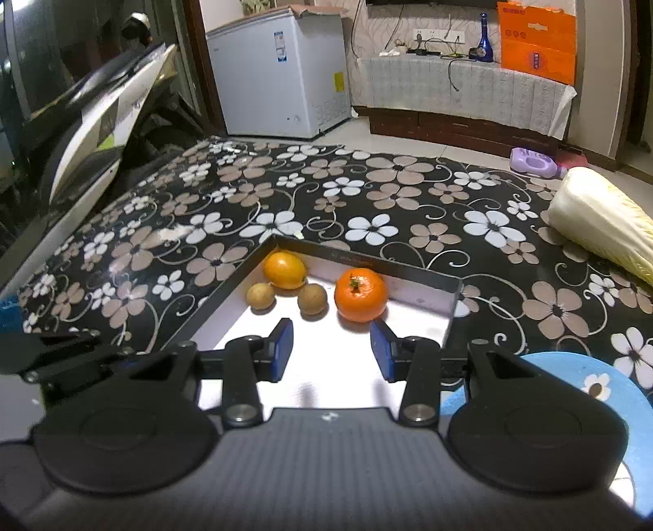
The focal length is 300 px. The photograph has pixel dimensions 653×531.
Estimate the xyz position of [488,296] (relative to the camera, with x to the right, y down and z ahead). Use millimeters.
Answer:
(142, 41, 247)

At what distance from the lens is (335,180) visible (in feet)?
1.442

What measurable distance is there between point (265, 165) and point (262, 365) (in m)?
0.477

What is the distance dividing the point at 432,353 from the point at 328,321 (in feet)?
0.557

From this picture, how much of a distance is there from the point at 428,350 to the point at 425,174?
389mm

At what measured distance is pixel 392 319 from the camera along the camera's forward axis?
24.1 cm

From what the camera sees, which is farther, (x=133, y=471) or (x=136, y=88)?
(x=136, y=88)

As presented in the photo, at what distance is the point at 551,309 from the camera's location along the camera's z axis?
221 millimetres

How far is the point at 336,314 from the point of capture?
251 mm

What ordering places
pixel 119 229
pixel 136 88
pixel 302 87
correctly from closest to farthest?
1. pixel 119 229
2. pixel 136 88
3. pixel 302 87

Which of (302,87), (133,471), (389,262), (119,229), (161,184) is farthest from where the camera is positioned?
(302,87)

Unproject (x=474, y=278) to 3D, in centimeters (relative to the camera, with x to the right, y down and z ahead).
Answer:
(13.5, 2.5, 26.5)

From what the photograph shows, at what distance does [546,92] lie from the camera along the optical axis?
1.071 meters

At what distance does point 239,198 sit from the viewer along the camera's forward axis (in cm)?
43.6

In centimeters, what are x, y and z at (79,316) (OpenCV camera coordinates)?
(-32.0, 8.3, 28.0)

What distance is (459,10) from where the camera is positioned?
1.318 meters

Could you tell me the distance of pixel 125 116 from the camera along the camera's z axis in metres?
0.851

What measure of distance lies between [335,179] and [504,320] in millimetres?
308

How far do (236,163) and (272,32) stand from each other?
1.440m

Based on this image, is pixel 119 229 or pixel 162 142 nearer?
pixel 119 229

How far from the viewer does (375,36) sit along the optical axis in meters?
1.726

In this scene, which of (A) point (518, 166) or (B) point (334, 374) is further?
(A) point (518, 166)

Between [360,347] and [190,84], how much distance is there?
8.144 feet
